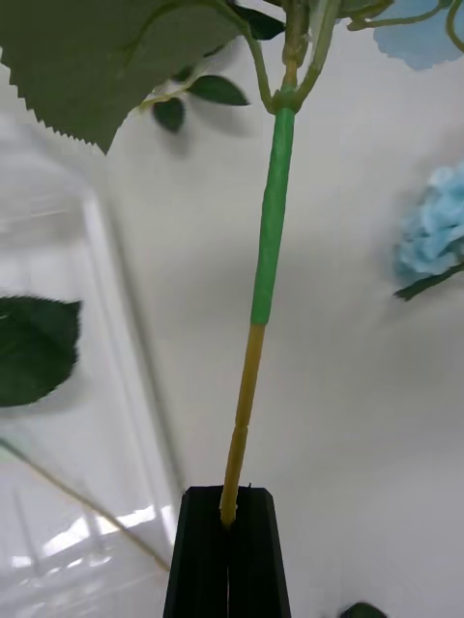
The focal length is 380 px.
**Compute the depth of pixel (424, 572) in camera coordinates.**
About 390 mm.

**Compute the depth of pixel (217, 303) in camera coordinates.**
About 344 mm.

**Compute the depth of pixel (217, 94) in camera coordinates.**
About 315 mm.

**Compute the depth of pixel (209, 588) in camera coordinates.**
About 77 mm.

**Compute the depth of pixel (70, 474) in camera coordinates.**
About 311 mm.

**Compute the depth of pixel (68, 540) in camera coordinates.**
About 310 mm.

